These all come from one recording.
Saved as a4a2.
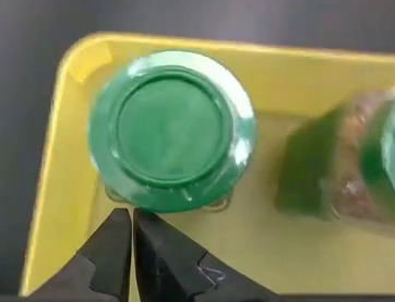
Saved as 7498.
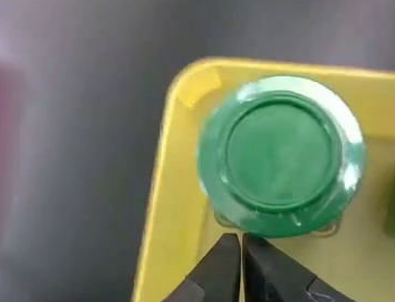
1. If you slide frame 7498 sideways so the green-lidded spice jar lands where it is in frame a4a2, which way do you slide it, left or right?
left
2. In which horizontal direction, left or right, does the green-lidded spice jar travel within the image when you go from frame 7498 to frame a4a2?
left
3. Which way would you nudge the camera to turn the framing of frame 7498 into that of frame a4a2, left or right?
right
